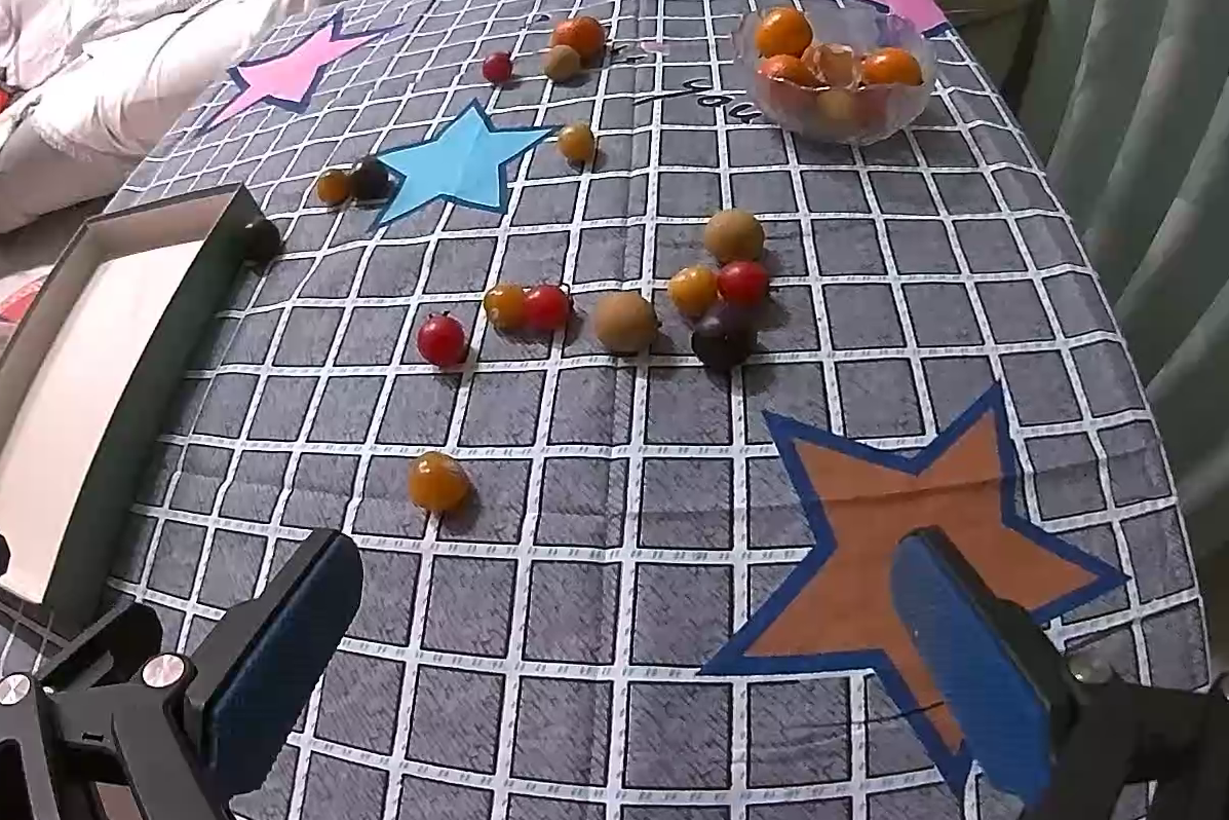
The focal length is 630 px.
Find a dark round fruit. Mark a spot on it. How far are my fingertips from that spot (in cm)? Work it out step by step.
Where the fingertips would meet: pixel (629, 529), depth ≈ 12.9 cm
Dark round fruit: pixel (722, 341), depth ≈ 24.9 cm
Ahead = object depth - fingertip depth = 24.9 - 12.9 = 12.0 cm
Right of the fingertips ≈ 3.8 cm
Down from the fingertips ≈ -4.2 cm
Total distance = √(ahead² + right² + down²) = √(12.0² + 3.8² + (-4.2)²) = 13.3 cm
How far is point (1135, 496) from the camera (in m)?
0.192
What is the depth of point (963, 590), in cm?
8.1
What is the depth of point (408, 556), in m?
0.225
